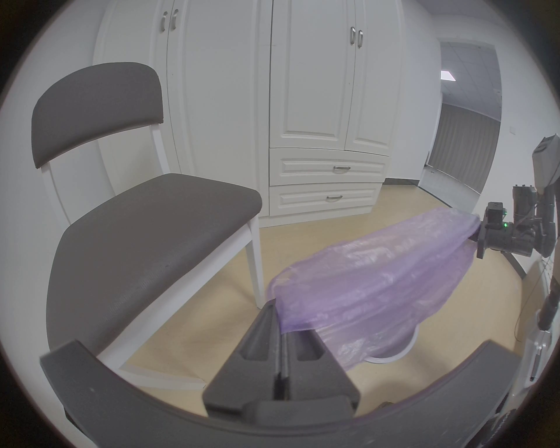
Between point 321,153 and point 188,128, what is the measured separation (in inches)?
23.96

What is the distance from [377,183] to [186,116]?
3.727 ft

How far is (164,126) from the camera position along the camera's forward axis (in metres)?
0.443

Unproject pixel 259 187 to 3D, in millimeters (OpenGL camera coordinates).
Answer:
(-99, 182, -725)

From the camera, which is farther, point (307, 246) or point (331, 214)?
point (331, 214)

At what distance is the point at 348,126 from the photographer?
2.079 feet

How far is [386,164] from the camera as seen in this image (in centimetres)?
81.6

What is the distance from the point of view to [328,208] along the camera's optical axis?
920mm

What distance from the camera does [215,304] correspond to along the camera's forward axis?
502 millimetres

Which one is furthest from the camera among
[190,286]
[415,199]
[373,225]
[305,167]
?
[415,199]

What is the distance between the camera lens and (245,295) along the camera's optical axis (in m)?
0.546

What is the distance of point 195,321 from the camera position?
0.439m

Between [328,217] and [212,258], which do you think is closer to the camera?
[212,258]

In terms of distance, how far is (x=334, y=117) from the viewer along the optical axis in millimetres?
596

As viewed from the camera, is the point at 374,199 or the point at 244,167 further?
the point at 374,199

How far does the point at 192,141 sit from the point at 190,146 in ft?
0.082

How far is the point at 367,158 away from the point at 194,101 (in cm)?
90.9

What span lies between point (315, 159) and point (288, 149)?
0.483 ft

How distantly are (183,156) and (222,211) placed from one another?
53.9cm

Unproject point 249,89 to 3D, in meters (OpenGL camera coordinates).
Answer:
(-0.114, 0.524, -0.456)

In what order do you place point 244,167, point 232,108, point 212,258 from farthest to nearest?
point 244,167, point 232,108, point 212,258

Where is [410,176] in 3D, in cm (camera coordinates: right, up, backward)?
(189.2, 69.0, -168.5)

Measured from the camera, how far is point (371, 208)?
1035 mm
